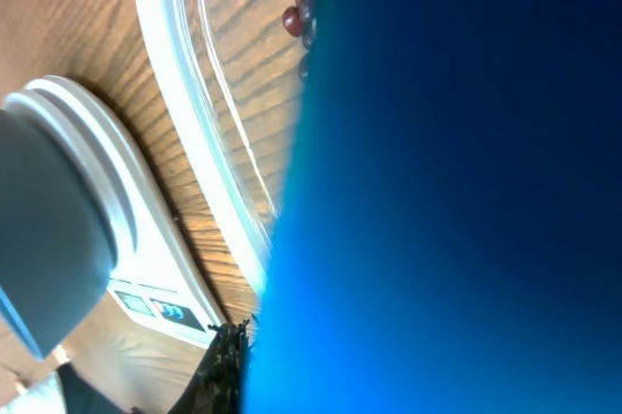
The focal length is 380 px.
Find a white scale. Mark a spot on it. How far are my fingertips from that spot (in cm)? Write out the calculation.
Where the fingertips would meet: pixel (258, 342), depth ≈ 9.5 cm
White scale: pixel (159, 289), depth ≈ 26.8 cm
Ahead = object depth - fingertip depth = 26.8 - 9.5 = 17.3 cm
Right of the fingertips ≈ -7.1 cm
Down from the fingertips ≈ 2.5 cm
Total distance = sqrt(ahead^2 + right^2 + down^2) = sqrt(17.3^2 + (-7.1)^2 + 2.5^2) = 18.9 cm
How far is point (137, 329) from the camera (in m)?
0.43
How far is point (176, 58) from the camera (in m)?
0.07
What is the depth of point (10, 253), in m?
0.17
